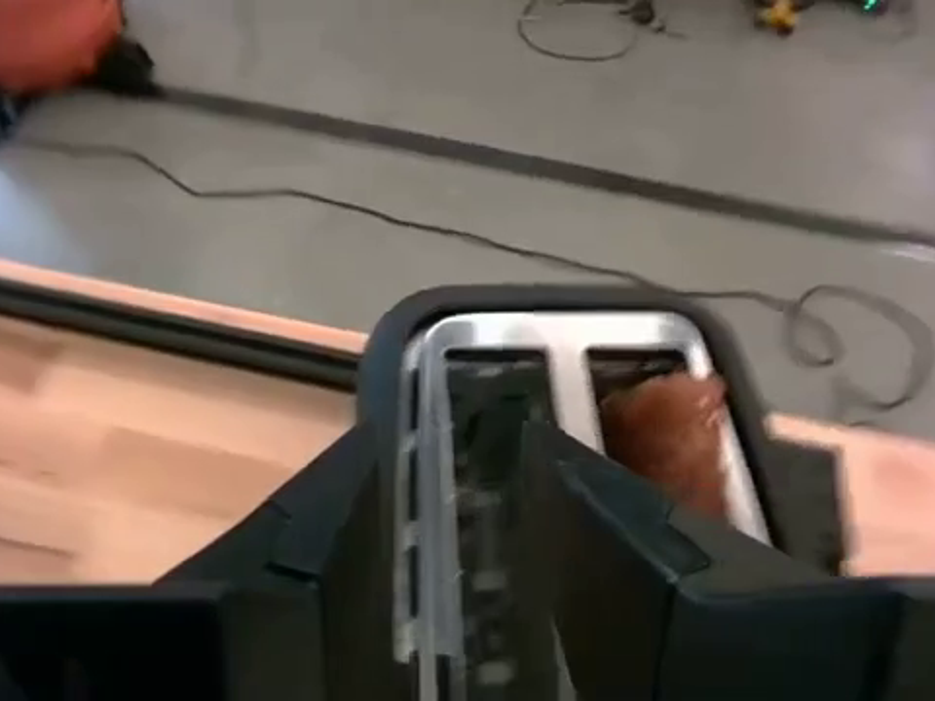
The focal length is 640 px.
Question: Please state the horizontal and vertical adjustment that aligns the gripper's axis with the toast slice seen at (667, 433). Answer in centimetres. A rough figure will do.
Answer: You'd move 6 cm right and 3 cm down.

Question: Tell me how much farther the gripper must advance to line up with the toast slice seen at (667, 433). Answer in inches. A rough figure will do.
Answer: Looks like 3 in.

